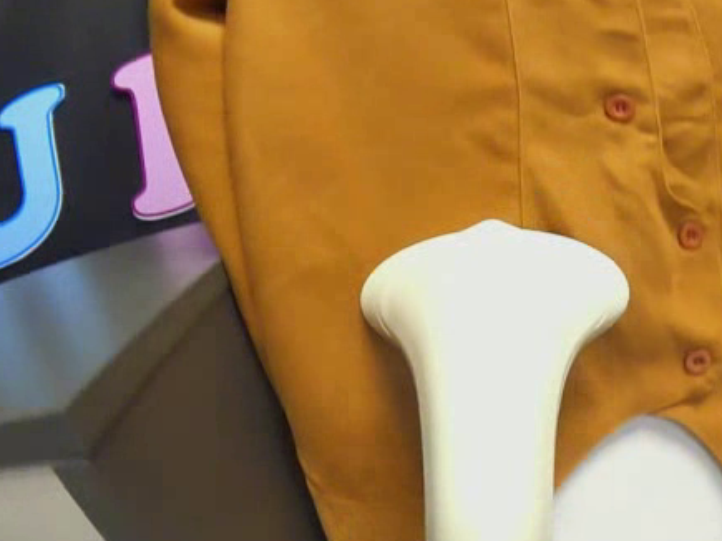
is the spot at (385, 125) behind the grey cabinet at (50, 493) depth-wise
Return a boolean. true
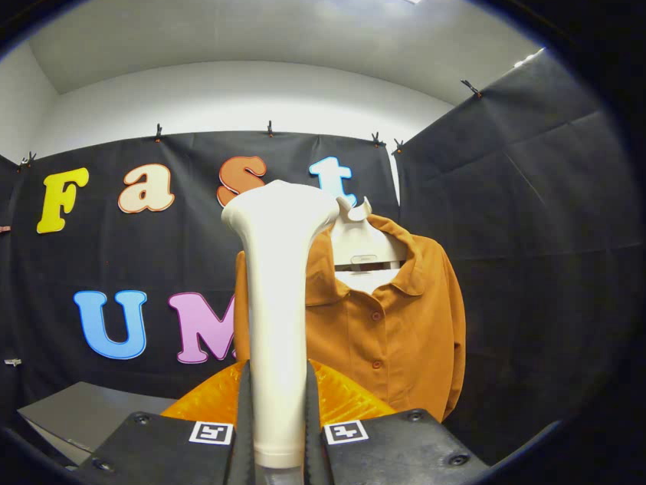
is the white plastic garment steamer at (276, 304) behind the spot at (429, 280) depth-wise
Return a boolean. false
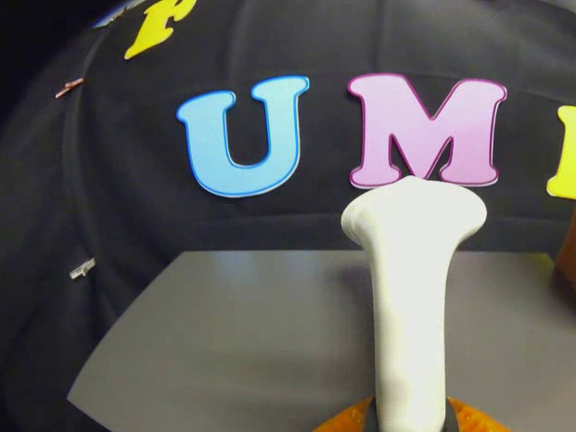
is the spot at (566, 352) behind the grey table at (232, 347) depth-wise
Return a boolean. false
